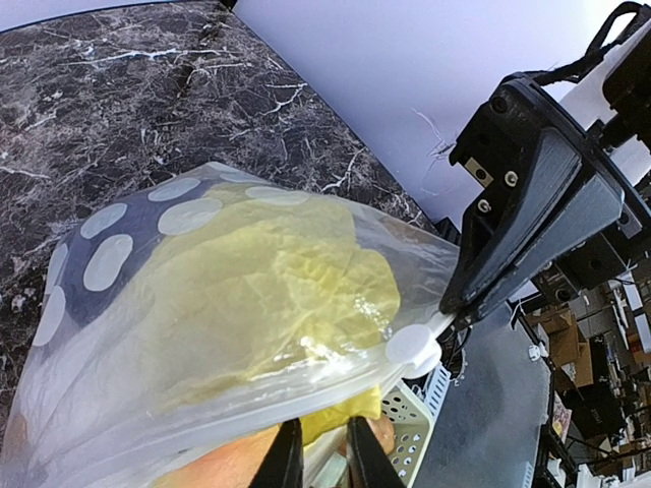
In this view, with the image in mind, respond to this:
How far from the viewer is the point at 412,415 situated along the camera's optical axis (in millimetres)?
331

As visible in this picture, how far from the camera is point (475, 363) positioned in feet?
1.830

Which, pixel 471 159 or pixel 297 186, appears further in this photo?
pixel 297 186

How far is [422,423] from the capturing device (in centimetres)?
32.8

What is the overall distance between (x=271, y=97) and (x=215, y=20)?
229 millimetres

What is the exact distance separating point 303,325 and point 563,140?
4.56 inches

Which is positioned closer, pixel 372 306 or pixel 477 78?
pixel 372 306

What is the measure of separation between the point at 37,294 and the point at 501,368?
752mm

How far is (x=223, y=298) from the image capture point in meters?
0.108

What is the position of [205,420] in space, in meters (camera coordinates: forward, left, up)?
(0.080, 0.029, -0.046)

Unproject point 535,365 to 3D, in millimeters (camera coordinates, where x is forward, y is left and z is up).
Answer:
(720, -548, -300)

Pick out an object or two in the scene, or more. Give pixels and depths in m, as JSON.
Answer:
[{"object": "bag", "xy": [153, 305], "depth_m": 0.110}, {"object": "slider", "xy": [412, 347], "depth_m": 0.101}, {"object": "zipper", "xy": [305, 393], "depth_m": 0.088}]

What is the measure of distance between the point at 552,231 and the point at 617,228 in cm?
5.7

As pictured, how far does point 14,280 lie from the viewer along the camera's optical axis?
0.224 m

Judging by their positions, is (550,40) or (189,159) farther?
(550,40)

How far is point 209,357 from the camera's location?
9.4cm

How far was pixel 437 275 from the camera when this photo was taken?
131 millimetres

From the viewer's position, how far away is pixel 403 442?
0.326 metres
